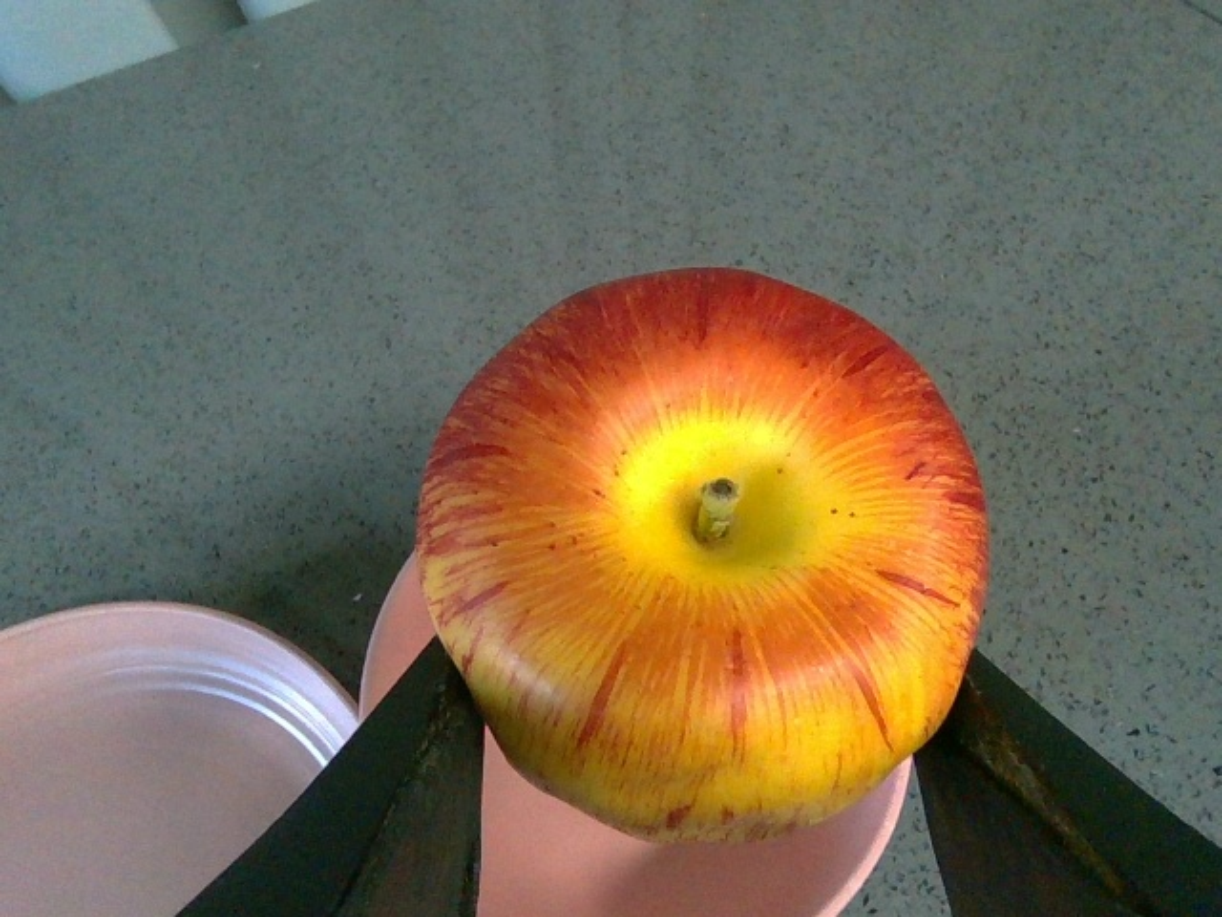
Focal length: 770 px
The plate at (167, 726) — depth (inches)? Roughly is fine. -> About 9 in from the camera.
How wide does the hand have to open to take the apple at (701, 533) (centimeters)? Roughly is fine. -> Looks like 6 cm.
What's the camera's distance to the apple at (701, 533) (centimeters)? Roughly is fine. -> The apple at (701, 533) sits about 8 cm away.
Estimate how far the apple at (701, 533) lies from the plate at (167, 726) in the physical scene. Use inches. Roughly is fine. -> I'd say 9 in.
